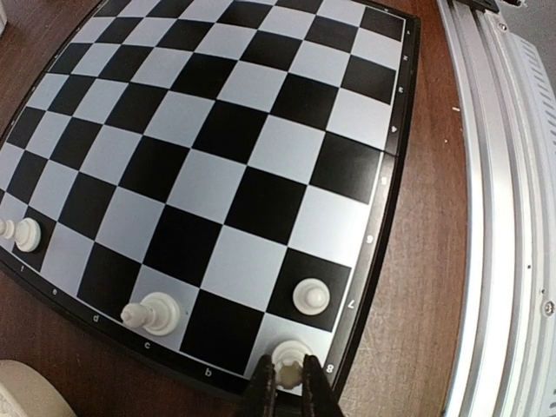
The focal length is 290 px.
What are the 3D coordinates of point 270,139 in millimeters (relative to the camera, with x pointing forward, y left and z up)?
(145, 8, 39)

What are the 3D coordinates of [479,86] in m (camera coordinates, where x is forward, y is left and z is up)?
(0.183, -0.156, 0.105)

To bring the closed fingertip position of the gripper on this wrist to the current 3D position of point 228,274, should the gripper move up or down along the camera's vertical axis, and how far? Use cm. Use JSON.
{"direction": "up", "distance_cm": 2.7}

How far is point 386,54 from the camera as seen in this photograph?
0.542 feet

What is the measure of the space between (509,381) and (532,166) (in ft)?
0.509

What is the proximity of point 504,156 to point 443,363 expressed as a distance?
0.147 metres

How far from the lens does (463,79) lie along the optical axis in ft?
0.605

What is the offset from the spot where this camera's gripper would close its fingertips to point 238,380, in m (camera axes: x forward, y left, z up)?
(0.023, 0.022, -0.021)

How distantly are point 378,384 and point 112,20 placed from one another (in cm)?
31.4

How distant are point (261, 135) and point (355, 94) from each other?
6.1 cm

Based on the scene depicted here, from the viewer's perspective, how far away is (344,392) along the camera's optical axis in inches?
5.13

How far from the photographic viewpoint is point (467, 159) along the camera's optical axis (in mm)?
166

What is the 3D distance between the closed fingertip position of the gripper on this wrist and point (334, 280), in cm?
4.8

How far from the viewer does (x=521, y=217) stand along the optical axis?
15.7cm

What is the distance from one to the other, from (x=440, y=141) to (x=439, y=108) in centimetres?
2.8

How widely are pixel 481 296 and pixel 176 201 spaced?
0.180 m

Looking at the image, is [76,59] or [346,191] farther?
[76,59]

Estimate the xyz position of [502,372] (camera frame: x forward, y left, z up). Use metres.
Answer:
(0.131, -0.136, -0.098)

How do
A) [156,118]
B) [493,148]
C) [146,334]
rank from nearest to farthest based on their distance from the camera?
[146,334] < [156,118] < [493,148]

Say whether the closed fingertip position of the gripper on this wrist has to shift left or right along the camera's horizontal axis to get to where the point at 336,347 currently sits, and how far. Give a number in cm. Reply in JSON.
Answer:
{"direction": "right", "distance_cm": 2.2}

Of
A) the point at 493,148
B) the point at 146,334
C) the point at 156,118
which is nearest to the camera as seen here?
the point at 146,334

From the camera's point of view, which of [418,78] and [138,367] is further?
[418,78]

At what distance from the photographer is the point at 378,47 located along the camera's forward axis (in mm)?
167

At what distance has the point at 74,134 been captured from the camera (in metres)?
0.144

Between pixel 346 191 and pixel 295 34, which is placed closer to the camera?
pixel 346 191

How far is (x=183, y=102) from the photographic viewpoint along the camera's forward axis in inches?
5.89

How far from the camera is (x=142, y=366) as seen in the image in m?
0.129
